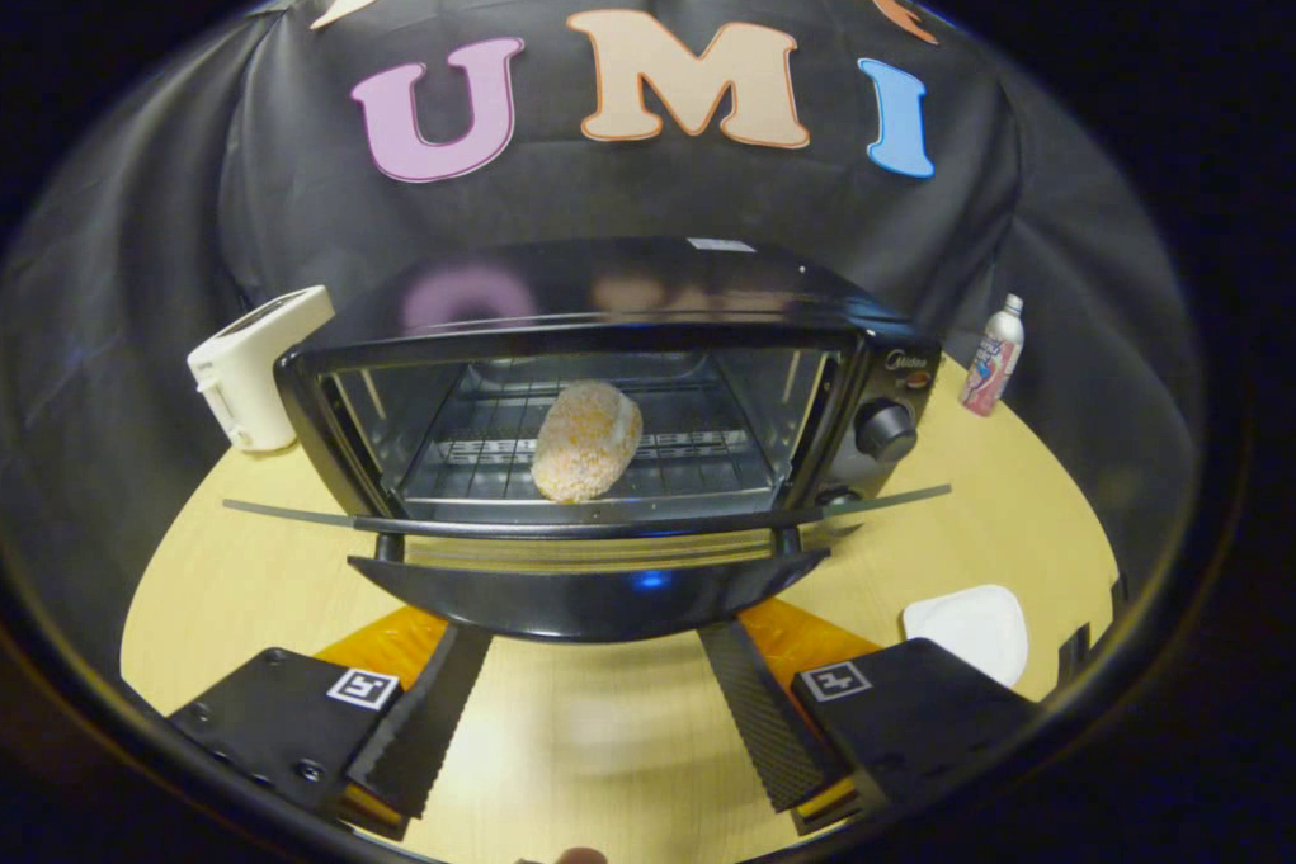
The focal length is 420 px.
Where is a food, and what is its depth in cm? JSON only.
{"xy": [587, 440], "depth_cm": 21.9}
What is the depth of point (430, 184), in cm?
51.9
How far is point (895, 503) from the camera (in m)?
0.293
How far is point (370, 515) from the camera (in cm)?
22.1
